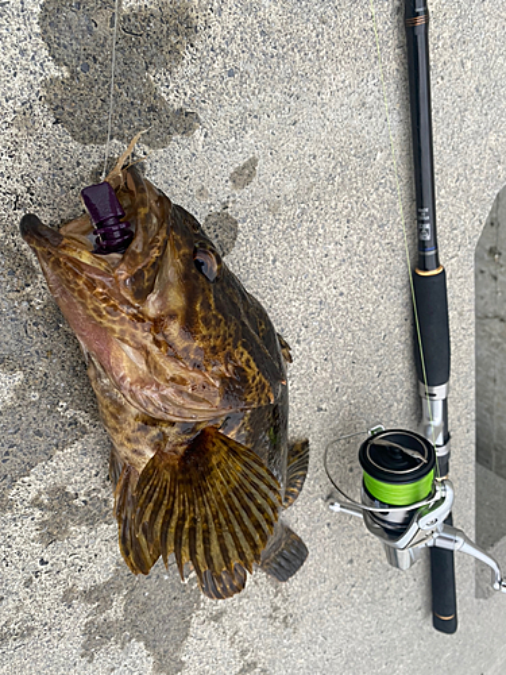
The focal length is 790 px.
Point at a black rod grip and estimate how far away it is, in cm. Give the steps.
Pixel: (432, 327)
Edges: (431, 274), (435, 385)
Span in pixels = sqrt((435 - 431)^2 + (385 - 274)^2) = 111 px
True span ≈ 9.6 cm
Distance = focal length * true span / span in pixels = 790 * 9.6 / 111 = 68.3 cm
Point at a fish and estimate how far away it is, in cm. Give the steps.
Pixel: (182, 393)
Edges: (105, 178), (243, 587)
Span in pixels = sqrt((243 - 105)^2 + (587 - 178)^2) = 432 px
True span ≈ 24.0 cm
Distance = focal length * true span / span in pixels = 790 * 24.0 / 432 = 43.9 cm
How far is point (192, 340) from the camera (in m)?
0.410
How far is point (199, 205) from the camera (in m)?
0.534
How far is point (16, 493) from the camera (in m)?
0.507
